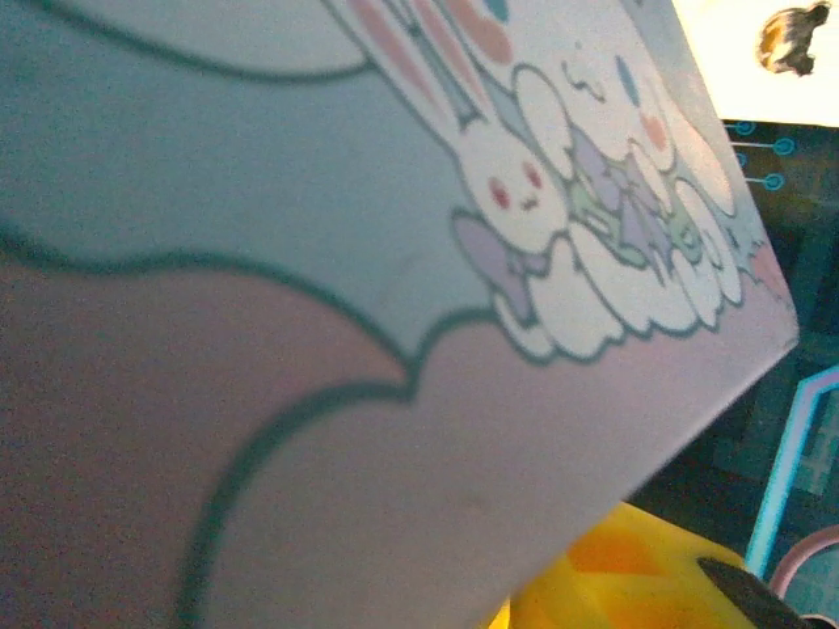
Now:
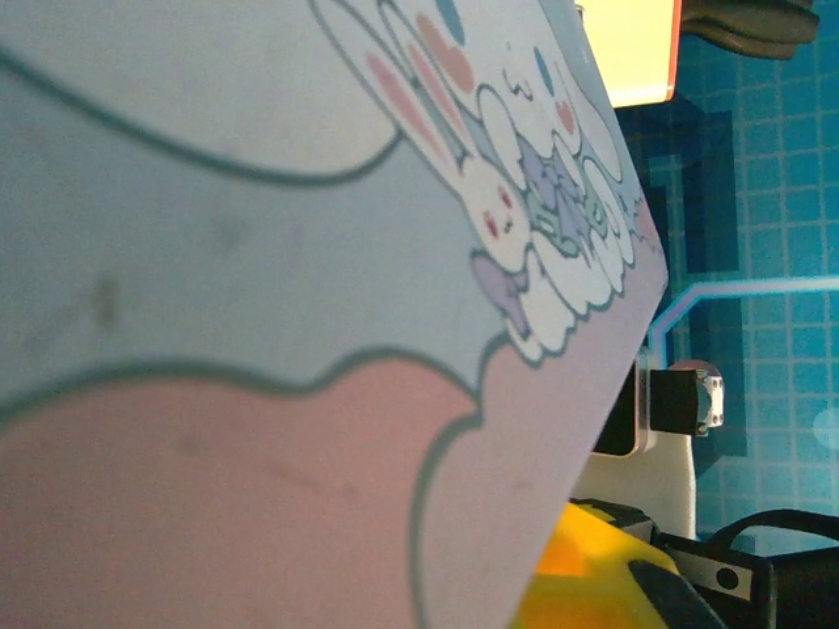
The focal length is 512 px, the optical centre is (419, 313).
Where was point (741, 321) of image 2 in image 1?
out of view
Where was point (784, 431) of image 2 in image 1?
out of view
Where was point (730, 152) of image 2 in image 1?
out of view
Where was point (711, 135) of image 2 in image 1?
out of view
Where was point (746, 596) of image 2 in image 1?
out of view
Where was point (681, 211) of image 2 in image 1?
out of view
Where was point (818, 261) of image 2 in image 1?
out of view
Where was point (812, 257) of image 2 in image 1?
out of view
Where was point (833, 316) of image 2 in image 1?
out of view
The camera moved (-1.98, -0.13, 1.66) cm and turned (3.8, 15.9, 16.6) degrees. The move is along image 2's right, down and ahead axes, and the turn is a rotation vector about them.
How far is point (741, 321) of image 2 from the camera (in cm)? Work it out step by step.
In image 1: out of view, so can't triangulate
Depth by eye ≈ 55.4 cm
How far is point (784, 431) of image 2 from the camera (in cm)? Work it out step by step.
In image 1: out of view, so can't triangulate
Depth by eye ≈ 54.4 cm
